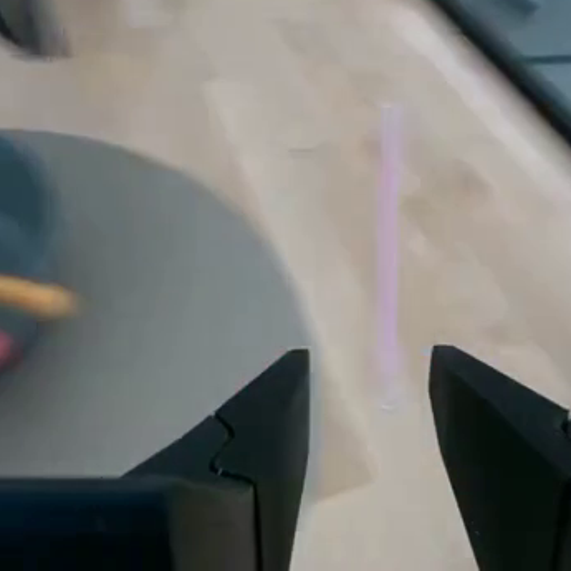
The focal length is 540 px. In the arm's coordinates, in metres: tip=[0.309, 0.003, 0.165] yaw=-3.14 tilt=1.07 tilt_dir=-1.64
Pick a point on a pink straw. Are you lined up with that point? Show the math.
Pink straw: pixel (389, 113)
Spot straight below the gripper: (290, 567)
Offset right in the picture ~ 0.079 m
Offset up in the picture ~ 0.379 m
Picture right, in the arm's axes = (cos(yaw), sin(yaw)) = (cos(-3.14), sin(-3.14)) = (-1.000, -0.002)
Picture up, in the arm's axes = (-sin(yaw), cos(yaw)) = (0.002, -1.000)
Move = offset right * picture right + offset up * picture up = 0.079 * (-1.000, -0.002) + 0.379 * (0.002, -1.000) = (-0.078, -0.379) m
New position = tip + move = (0.309, 0.003) + (-0.078, -0.379) = (0.231, -0.376) m
Length of the move = sqrt((-0.078)**2 + (-0.379)**2) = 0.387 m
Lined up (within 0.02 m)? 0.387 >= 0.02, so no
